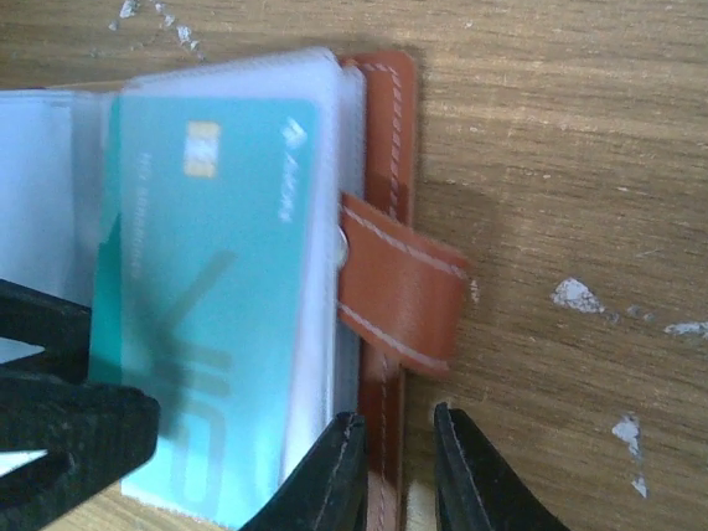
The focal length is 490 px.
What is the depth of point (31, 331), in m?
0.11
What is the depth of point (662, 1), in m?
0.08
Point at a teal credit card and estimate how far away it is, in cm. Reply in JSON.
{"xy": [211, 175], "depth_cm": 9.6}
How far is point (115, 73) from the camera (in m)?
0.12
